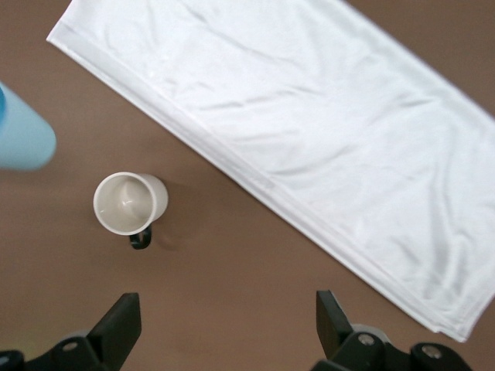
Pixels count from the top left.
how much further does the gripper need to advance to be level with the cup at x=129, y=200
Round it. Use a full sentence.

The forward offset of the cup at x=129, y=200 from the gripper's fingertips along the gripper's pointing direction is 36 centimeters.

Relative to where the hand is now, is the cup at x=129, y=200 left or right? Use a full sentence.

The cup at x=129, y=200 lies to the gripper's left.

